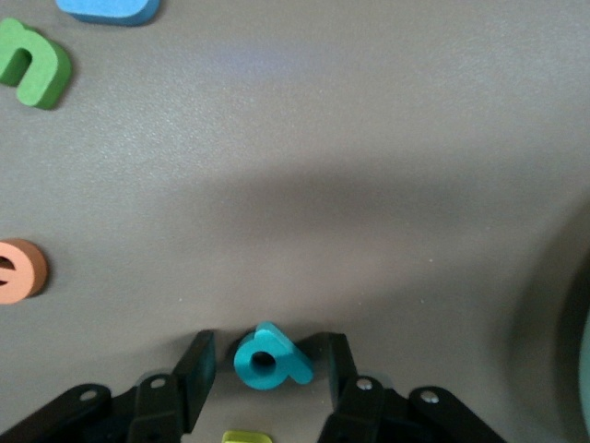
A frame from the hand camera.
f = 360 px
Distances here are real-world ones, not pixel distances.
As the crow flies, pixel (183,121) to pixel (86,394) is 100 millimeters.
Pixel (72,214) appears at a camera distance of 145 millimeters.
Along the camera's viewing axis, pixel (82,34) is 135 millimeters out.
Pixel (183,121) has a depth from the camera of 142 millimeters.
